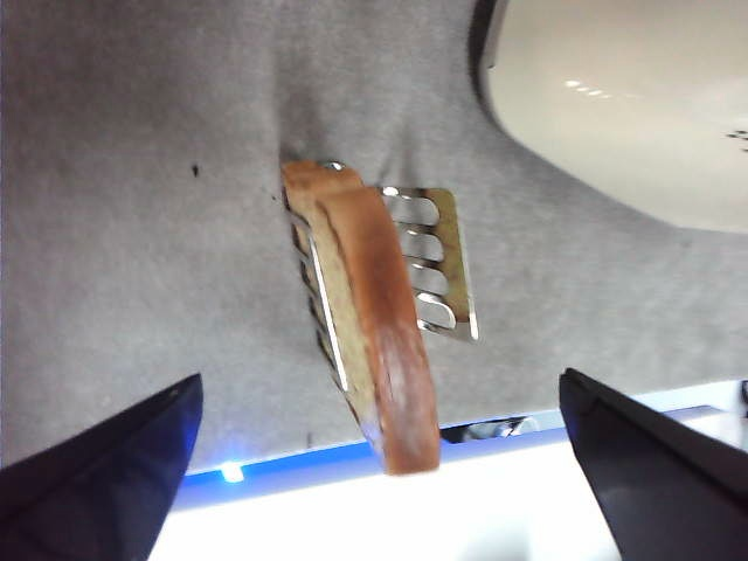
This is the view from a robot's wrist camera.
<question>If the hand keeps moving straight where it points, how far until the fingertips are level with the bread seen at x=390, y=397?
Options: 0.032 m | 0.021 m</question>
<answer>0.032 m</answer>
